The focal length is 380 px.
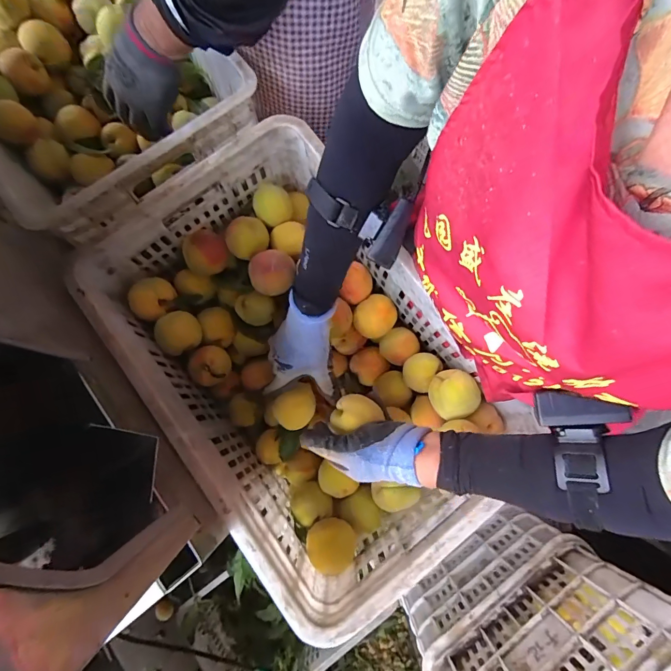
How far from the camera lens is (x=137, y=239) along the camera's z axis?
493 mm

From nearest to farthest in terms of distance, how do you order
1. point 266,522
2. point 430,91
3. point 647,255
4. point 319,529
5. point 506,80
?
point 647,255, point 506,80, point 430,91, point 266,522, point 319,529

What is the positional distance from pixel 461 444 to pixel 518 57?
1.003 feet

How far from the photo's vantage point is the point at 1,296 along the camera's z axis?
0.561 m

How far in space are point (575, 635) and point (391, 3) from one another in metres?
0.700

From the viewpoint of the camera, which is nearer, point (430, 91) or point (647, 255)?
point (647, 255)

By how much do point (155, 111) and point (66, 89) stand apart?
0.261 metres

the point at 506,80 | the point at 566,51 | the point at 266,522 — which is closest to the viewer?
the point at 566,51

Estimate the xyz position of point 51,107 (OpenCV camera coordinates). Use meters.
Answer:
(-0.477, -0.382, 0.634)

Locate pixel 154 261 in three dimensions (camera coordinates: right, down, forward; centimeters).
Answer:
(-26.4, -10.8, 55.2)

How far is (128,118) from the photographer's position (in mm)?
544

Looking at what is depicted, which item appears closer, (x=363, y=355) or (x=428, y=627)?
(x=363, y=355)

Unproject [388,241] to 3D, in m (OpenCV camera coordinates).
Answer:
(0.054, -0.096, 0.385)

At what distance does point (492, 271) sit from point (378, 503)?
0.396 meters

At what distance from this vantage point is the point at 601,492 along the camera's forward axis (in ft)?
0.981

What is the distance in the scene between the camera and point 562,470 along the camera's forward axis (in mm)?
314

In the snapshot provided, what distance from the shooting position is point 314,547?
1.573 ft

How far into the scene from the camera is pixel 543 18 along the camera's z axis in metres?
0.167

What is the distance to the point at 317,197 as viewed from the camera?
37.3cm

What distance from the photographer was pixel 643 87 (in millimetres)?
155

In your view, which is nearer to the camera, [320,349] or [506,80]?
[506,80]

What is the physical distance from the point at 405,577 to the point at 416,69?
17.72 inches

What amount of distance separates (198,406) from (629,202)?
48.8cm
